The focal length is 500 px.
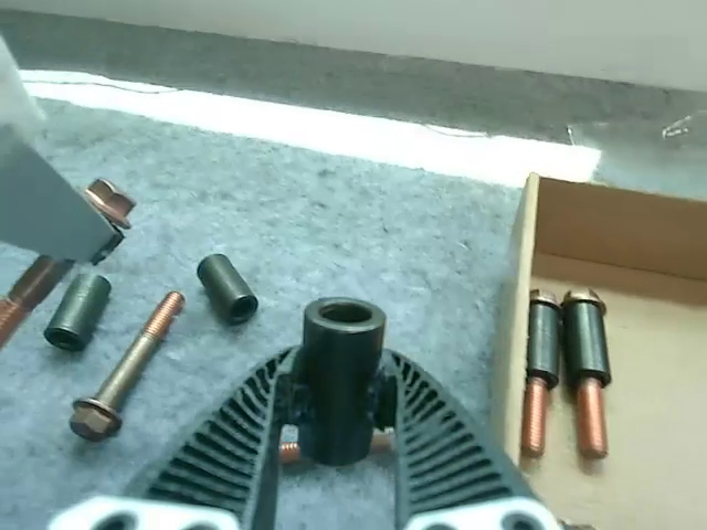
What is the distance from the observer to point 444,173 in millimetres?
321

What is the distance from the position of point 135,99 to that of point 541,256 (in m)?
0.317

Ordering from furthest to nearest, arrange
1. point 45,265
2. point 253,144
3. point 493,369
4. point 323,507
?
1. point 253,144
2. point 493,369
3. point 323,507
4. point 45,265

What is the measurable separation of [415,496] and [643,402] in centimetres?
17.3

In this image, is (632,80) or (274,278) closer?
(274,278)

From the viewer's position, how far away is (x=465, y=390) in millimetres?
217

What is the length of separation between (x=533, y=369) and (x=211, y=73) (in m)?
0.347

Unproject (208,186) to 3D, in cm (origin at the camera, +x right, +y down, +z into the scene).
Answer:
(-9.9, -5.0, 31.2)

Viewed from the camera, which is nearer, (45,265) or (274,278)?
(45,265)

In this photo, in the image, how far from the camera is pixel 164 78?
40.3 cm

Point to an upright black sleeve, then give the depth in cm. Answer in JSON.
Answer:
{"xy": [343, 370], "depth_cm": 10.9}

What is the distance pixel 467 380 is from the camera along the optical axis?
22.0 centimetres

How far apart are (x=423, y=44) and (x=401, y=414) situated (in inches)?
15.38

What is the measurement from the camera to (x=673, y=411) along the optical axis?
8.24 inches

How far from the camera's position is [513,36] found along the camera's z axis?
0.401 m

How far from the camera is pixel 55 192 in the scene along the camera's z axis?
0.114m

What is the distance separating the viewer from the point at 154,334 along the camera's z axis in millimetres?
228

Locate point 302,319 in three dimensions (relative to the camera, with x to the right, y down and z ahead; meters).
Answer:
(-0.031, 0.026, 0.242)
